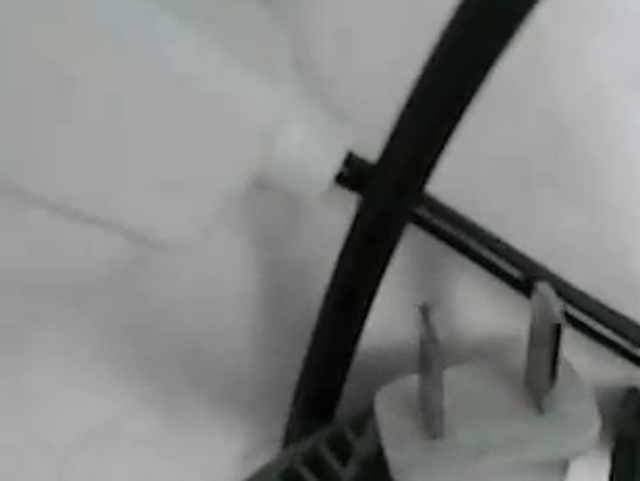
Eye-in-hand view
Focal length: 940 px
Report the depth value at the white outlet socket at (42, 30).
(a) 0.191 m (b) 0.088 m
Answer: b
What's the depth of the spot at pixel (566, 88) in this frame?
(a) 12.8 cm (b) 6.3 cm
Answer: a
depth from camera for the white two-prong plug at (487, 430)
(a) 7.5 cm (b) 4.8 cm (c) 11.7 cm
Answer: c
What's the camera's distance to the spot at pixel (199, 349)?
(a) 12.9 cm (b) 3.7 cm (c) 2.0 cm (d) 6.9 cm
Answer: a
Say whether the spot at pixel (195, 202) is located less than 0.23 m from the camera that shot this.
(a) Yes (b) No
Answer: a
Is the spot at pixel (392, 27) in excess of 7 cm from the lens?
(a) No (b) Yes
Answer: b
